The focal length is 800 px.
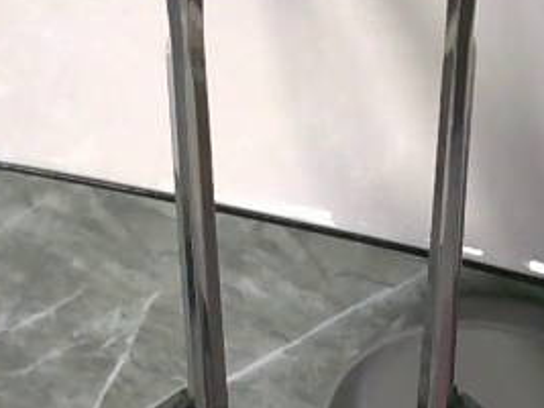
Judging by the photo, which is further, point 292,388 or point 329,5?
point 292,388

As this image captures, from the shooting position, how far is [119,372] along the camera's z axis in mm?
279

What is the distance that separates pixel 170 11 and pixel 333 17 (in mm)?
42

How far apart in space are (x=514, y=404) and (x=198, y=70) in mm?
139

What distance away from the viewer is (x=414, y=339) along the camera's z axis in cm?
24.4

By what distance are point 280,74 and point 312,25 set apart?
0.01 metres

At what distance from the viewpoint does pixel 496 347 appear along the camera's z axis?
9.23 inches

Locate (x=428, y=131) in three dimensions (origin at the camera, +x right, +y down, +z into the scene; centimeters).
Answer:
(4.1, -1.9, 21.1)

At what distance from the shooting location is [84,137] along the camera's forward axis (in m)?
0.23

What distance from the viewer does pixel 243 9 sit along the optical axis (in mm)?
213

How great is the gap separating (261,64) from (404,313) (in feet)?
0.29

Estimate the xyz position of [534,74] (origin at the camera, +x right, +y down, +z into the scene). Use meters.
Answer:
(0.066, -0.032, 0.199)

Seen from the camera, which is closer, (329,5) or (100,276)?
(329,5)

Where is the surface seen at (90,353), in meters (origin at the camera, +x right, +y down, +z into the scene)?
(-0.062, 0.052, 0.278)

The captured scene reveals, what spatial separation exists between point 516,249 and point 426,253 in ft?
0.08

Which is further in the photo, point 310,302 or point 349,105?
point 310,302

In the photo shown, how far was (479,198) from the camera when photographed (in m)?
0.21

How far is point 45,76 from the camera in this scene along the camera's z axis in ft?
0.74

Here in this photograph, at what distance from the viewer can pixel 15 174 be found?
0.26m

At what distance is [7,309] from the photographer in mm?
278

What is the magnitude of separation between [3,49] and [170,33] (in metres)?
0.04
